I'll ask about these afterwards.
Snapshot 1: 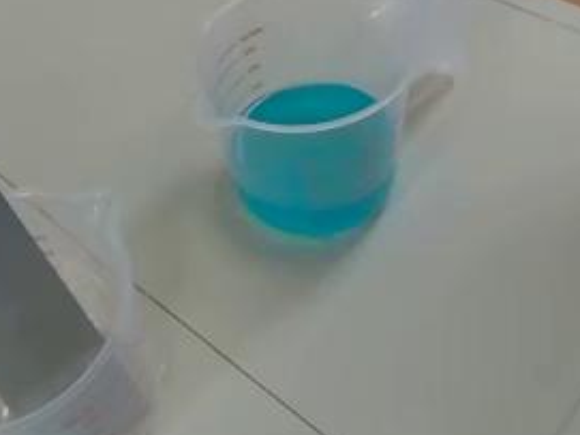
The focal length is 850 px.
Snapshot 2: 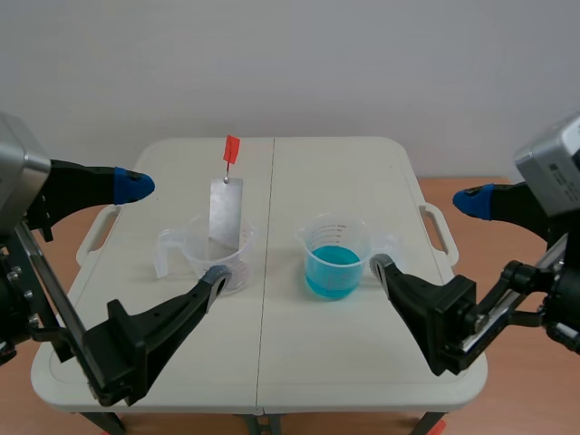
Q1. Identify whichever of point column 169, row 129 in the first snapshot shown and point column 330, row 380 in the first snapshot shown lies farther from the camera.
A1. Point column 169, row 129 in the first snapshot shown

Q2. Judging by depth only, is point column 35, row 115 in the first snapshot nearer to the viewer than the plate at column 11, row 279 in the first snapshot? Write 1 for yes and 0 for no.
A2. 0

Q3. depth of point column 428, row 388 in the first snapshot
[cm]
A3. Approximately 34.7cm

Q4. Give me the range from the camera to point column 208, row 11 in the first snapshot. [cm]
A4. Approximately 49.7cm

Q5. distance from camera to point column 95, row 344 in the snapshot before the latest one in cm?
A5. Approximately 33.6cm

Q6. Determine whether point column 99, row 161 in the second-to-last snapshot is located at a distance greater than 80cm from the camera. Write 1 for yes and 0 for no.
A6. 0

